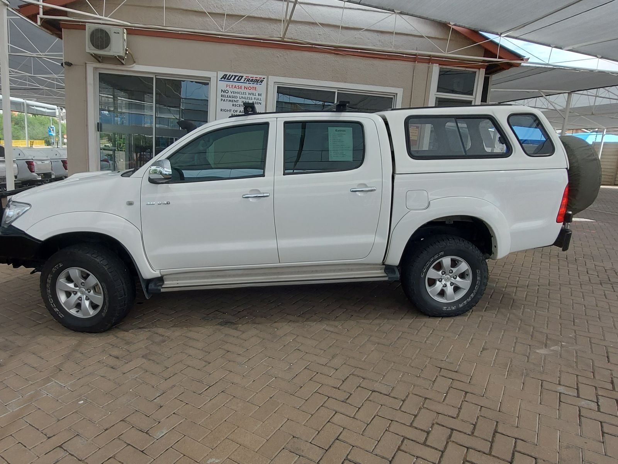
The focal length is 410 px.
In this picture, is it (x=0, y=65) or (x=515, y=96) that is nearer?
(x=0, y=65)

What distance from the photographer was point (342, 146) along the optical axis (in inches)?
157

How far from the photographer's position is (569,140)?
4.38 meters

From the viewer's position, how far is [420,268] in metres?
4.08

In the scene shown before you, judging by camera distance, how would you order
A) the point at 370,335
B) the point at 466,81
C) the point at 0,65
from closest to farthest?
the point at 370,335 < the point at 0,65 < the point at 466,81

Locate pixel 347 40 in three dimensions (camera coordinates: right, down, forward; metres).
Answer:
(0.76, -3.80, 8.21)

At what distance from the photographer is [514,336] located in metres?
3.90

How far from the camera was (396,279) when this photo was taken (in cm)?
406

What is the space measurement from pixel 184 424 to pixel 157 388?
502 millimetres

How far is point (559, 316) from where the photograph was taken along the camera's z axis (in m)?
4.43

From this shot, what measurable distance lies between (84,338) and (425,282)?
328 centimetres

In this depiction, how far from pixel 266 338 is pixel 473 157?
2.64 m

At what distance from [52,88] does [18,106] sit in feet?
32.8

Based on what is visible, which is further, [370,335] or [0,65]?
[0,65]

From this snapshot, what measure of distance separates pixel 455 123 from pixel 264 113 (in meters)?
1.91

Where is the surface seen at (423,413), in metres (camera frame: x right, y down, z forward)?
(0.77, 1.22, 2.78)

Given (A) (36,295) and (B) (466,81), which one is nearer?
(A) (36,295)

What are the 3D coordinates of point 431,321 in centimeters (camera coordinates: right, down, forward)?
(124, 90, 419)

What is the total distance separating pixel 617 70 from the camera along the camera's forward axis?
9.76m

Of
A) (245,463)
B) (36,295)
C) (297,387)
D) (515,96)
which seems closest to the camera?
(245,463)

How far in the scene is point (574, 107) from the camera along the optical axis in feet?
65.0

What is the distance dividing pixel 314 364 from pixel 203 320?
1.37m

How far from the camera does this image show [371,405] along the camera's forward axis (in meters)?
2.85
